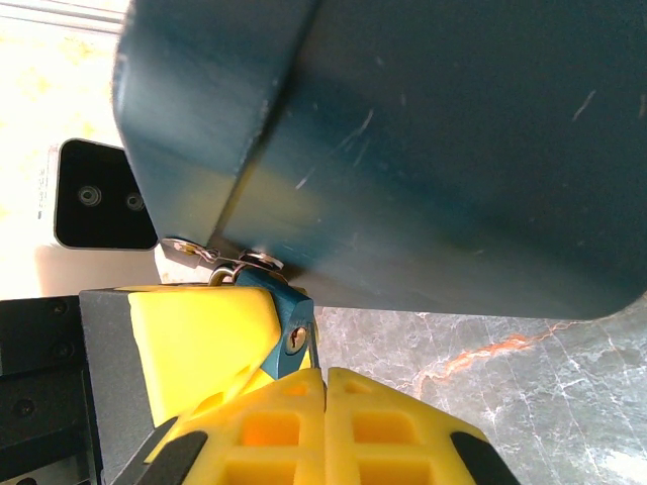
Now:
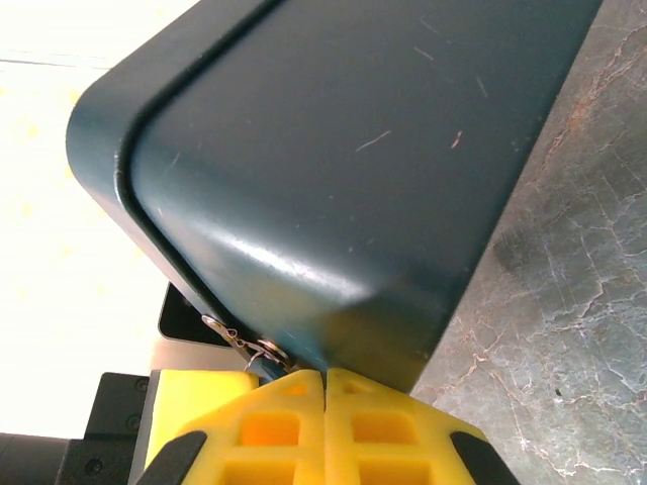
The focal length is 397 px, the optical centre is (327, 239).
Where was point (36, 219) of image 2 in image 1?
out of view
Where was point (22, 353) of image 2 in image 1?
out of view
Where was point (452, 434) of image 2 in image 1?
on the gripper
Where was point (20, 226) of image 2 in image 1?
out of view
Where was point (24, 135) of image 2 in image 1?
out of view
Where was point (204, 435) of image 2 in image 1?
on the gripper
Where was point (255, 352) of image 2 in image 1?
on the gripper
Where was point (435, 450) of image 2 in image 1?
on the gripper
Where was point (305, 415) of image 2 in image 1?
on the gripper
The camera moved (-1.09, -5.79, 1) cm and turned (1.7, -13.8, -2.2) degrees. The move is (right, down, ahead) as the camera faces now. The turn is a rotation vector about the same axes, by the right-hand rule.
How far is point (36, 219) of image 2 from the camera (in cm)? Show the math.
In image 1: out of view, so can't triangulate
Depth: about 67.6 cm
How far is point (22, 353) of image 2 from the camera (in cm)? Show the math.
In image 1: out of view, so can't triangulate
Depth: about 64.0 cm
